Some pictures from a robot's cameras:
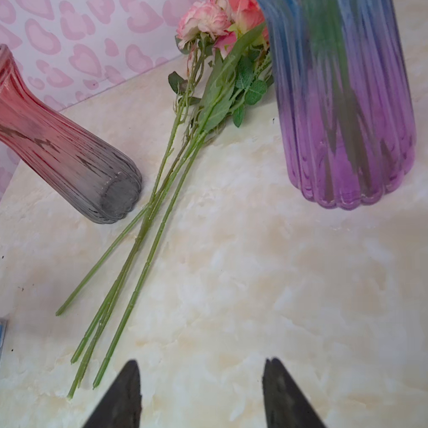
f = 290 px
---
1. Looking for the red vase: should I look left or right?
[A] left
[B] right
A
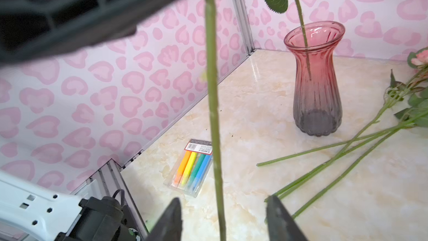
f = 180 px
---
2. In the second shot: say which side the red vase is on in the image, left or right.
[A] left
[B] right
B
